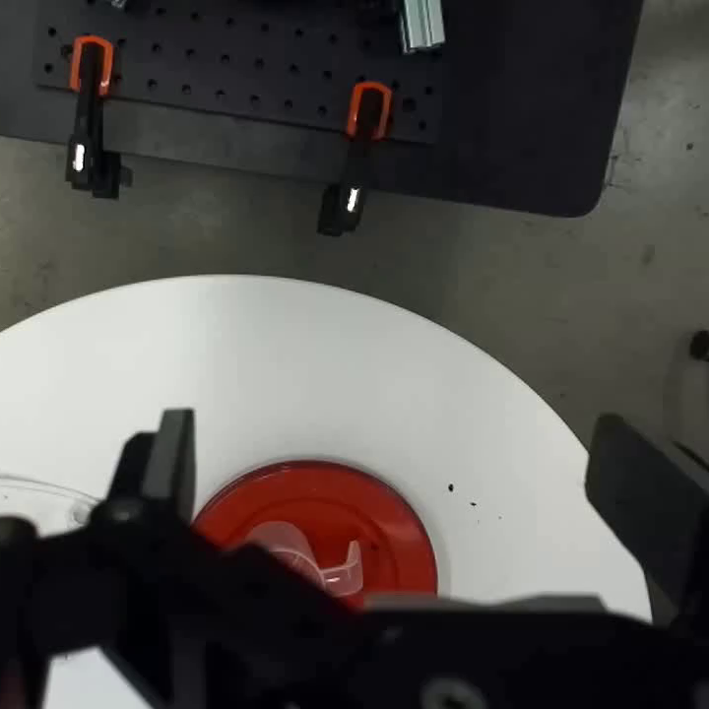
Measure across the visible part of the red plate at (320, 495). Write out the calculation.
Actual span ≈ 22.0 cm
Edge pixels: (232, 482), (436, 574)
Span in pixels = √((436 − 232)² + (574 − 482)²) = 224 px
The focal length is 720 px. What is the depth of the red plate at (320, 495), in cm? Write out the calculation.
Depth = focal length × actual span / span in pixels = 720 × 22.0 / 224 = 70.7 cm
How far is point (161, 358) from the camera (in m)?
0.707
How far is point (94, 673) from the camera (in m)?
0.772
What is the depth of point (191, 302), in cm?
69.9
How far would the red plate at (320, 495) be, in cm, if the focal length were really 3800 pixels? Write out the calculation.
Depth = focal length × actual span / span in pixels = 3800 × 22.0 / 224 = 373.2 cm
